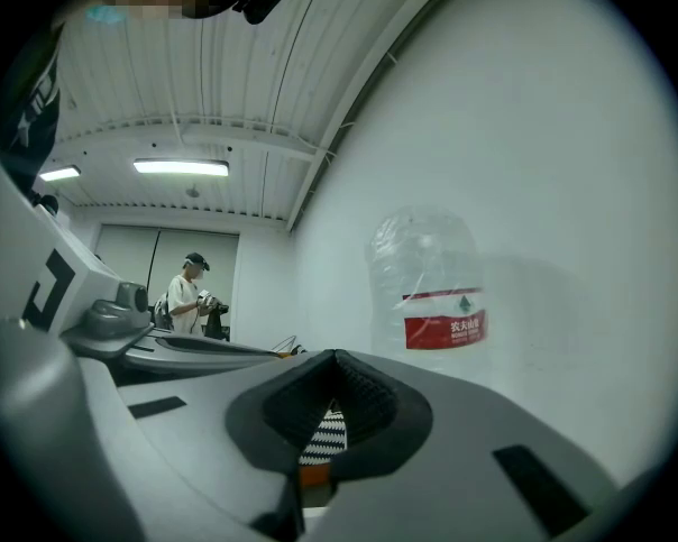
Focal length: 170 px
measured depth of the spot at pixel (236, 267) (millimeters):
2755
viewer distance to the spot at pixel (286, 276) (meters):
3.03
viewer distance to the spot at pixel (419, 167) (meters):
0.62
